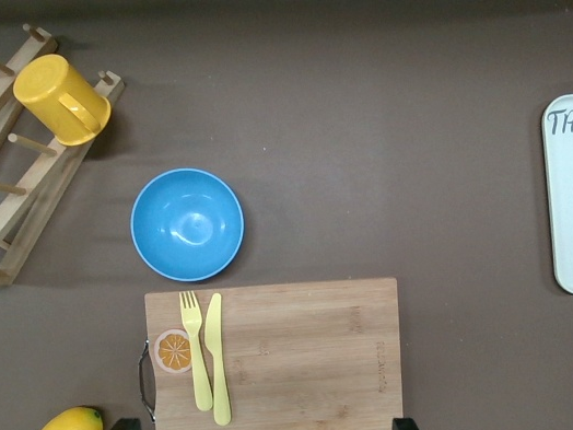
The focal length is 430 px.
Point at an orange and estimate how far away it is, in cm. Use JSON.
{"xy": [173, 350], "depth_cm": 55.3}
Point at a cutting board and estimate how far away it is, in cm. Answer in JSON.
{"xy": [311, 349], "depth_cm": 55.8}
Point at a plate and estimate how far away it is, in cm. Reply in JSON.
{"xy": [187, 223], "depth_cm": 55.0}
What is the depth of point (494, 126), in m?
0.564
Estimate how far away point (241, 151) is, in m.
0.558
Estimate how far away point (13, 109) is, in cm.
53.0
